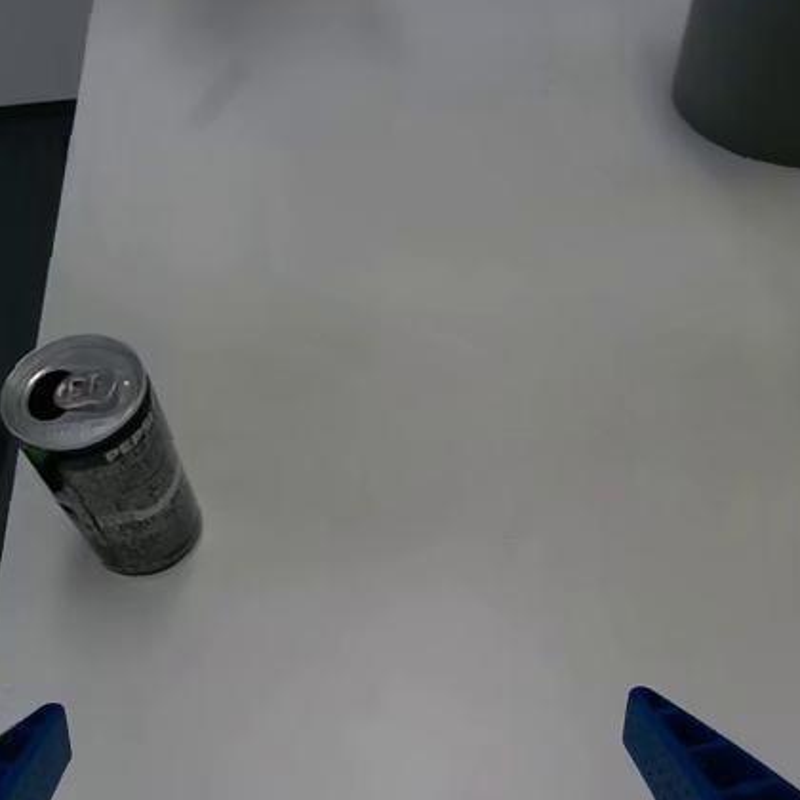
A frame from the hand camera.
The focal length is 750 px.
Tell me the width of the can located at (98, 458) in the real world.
Around 4.9 cm, I'd say.

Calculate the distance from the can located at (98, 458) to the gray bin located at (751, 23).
Approximately 45.8 cm.

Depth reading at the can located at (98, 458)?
Approximately 26.0 cm.

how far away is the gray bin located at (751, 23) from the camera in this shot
Around 43.6 cm.

